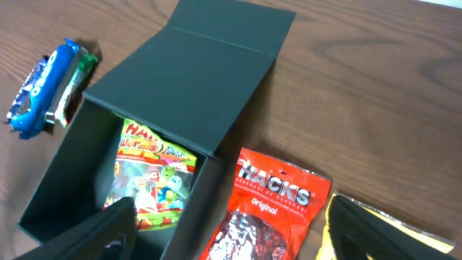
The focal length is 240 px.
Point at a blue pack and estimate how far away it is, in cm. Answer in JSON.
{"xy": [26, 120], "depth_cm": 38.0}
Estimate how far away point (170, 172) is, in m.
0.306
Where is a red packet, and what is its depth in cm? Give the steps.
Location: (278, 198)
Opposite edges: (228, 204), (305, 235)
Apparent size = √((305 - 228)² + (235 - 204)²) = 83 px
Physical size ≈ 9.4 cm
Distance from the camera = focal length × physical size / apparent size = 240 × 9.4 / 83 = 27.2 cm
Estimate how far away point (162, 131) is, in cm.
26.6
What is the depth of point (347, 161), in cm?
28.6
